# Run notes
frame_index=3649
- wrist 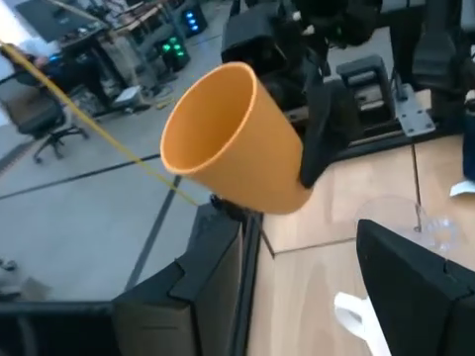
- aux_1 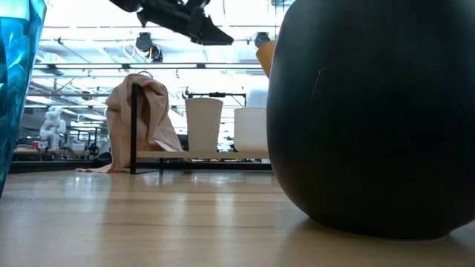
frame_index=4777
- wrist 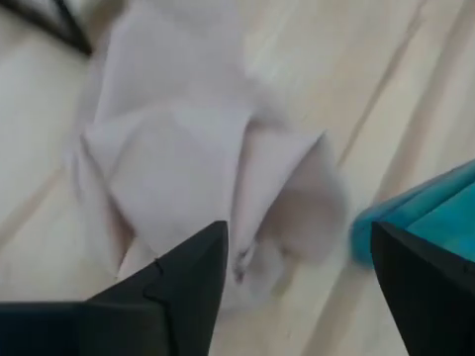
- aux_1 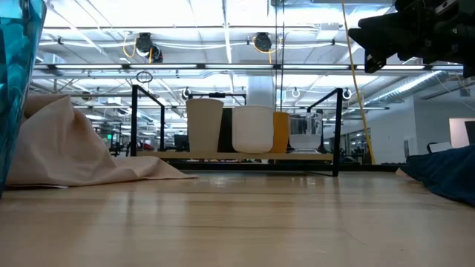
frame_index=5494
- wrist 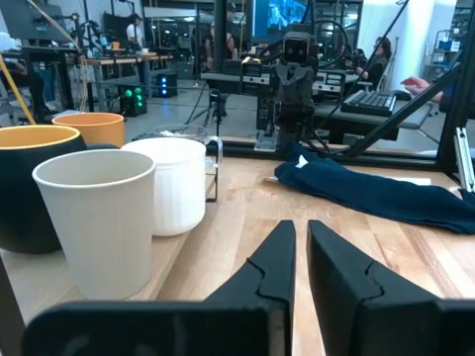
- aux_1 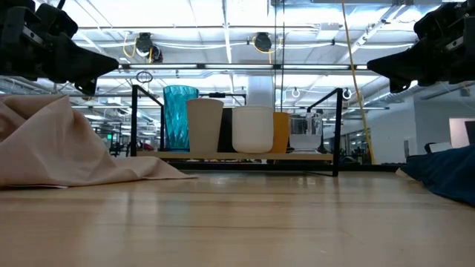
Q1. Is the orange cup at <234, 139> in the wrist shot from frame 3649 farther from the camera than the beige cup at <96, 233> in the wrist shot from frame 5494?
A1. No

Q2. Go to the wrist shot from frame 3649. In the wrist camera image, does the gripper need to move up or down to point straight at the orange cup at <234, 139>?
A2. Up

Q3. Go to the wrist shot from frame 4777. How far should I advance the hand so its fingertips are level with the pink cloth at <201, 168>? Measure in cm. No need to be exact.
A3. 8 cm

